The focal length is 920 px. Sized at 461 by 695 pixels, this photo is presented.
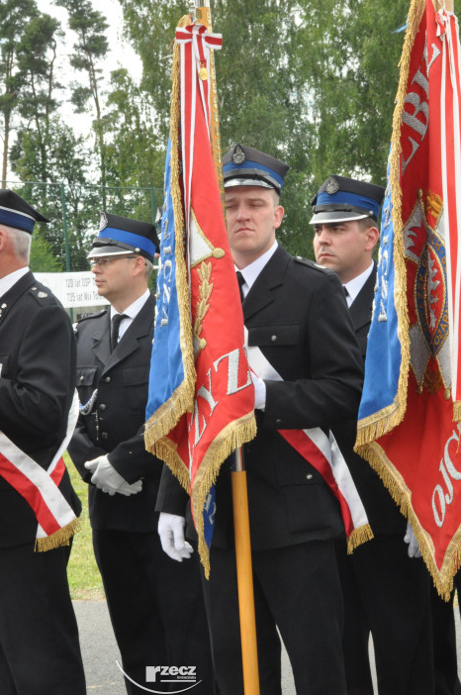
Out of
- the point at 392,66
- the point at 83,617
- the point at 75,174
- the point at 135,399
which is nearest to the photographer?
the point at 135,399

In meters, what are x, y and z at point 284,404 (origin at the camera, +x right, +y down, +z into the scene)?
(0.16, 0.17, 2.76)

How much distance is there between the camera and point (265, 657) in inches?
115

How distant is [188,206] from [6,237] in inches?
33.9

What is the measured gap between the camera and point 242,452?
2.86 m

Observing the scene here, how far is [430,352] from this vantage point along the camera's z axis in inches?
112

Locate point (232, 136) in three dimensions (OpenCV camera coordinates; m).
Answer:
(0.07, -6.30, 27.60)

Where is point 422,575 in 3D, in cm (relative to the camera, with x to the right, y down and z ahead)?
(70, 83, 336)

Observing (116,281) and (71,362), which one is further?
(116,281)

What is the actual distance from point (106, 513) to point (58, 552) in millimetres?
506

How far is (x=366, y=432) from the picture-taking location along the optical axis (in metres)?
2.81

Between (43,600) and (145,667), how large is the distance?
35.9 inches

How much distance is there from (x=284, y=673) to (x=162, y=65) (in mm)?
24573

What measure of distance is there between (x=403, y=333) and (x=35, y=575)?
154cm

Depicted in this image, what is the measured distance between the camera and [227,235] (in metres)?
2.82

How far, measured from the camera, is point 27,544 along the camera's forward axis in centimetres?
320

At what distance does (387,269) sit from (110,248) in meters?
1.74

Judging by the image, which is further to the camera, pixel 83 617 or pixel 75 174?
pixel 75 174

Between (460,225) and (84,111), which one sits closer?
(460,225)

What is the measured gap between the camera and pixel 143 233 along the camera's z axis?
4.33 meters

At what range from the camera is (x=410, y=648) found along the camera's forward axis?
10.8ft

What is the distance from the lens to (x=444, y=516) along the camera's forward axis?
2.73m

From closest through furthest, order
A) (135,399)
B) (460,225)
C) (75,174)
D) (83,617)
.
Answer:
(460,225), (135,399), (83,617), (75,174)
